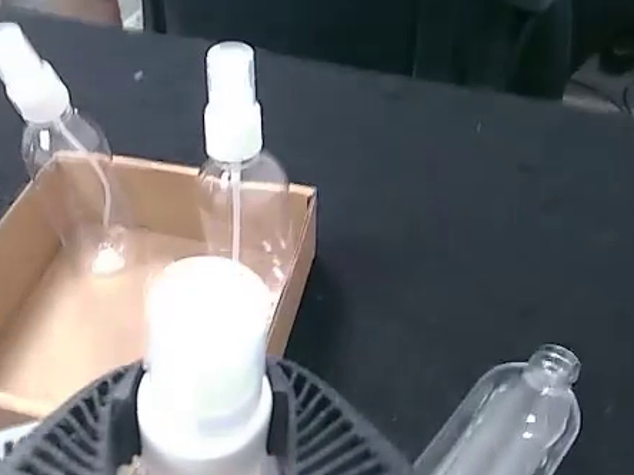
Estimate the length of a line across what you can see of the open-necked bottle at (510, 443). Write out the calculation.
Physical size ≈ 4.6 cm
Opposite edges: (457, 408), (555, 472)
Size in the image = √((555 − 457)² + (472 − 408)²) = 117 px
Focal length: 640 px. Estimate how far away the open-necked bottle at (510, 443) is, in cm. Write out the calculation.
Distance from the camera = focal length × physical size / size in the image = 640 × 4.6 / 117 = 25.2 cm
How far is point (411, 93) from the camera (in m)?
0.39
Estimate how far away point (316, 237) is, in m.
0.34
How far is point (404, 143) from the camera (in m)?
0.37
